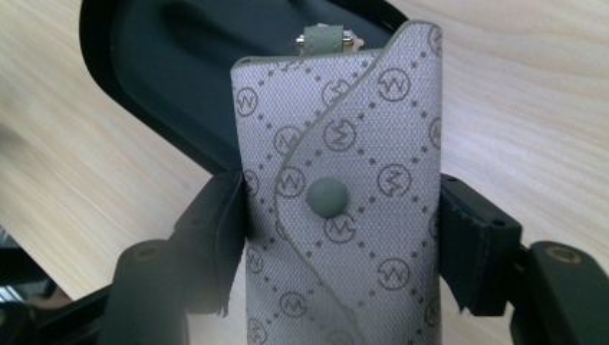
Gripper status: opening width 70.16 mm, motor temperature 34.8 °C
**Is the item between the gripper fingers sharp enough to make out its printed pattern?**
Yes, clearly enough

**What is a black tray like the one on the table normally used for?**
Holding or carrying things

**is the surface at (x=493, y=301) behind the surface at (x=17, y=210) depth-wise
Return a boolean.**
false

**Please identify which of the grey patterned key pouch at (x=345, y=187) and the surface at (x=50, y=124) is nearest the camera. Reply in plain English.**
The grey patterned key pouch at (x=345, y=187), I think.

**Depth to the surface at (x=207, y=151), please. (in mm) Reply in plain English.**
It's 248 millimeters away.

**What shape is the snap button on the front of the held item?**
Round

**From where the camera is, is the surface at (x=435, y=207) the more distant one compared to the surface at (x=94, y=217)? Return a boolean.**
false

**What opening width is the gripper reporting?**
The gripper reports an opening width of 70.16 mm.

